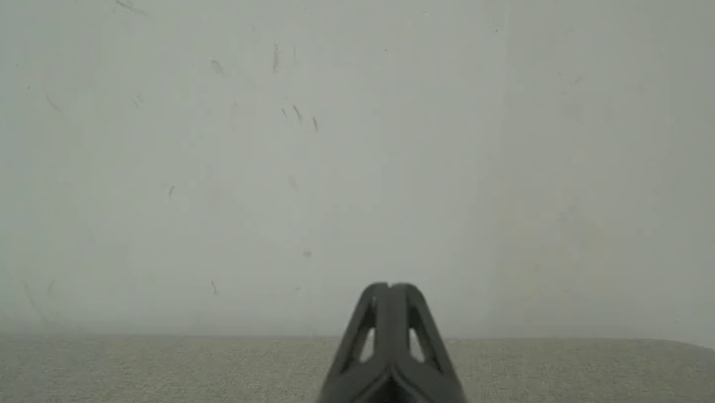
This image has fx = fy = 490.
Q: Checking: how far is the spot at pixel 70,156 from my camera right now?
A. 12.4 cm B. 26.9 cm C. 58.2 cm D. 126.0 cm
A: C
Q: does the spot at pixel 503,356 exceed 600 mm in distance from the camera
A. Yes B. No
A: B
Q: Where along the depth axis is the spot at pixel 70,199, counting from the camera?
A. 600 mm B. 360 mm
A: A
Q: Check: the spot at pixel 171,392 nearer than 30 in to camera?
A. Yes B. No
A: A
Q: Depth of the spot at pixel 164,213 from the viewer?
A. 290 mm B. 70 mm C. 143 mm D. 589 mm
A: D
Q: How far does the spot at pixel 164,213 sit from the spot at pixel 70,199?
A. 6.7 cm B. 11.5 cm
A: B
